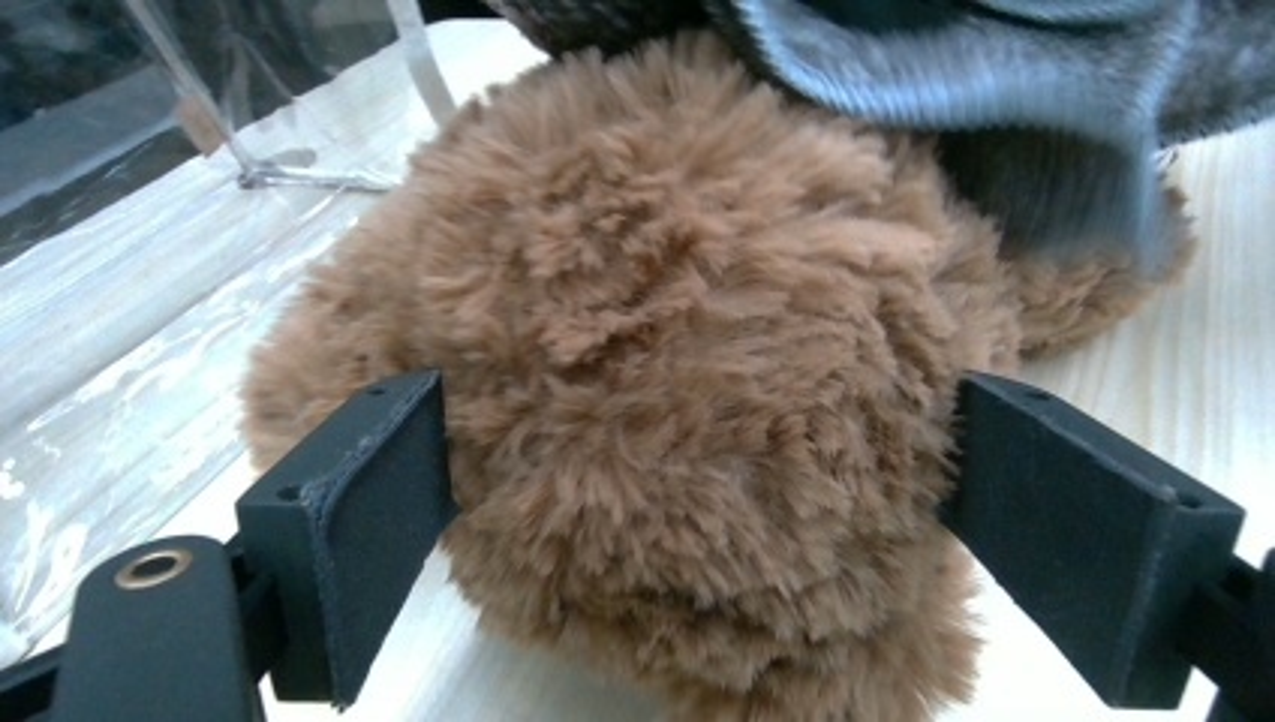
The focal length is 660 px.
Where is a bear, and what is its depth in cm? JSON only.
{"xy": [678, 302], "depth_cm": 8.5}
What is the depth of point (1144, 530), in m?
0.065
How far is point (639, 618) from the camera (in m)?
0.093
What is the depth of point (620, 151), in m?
0.098
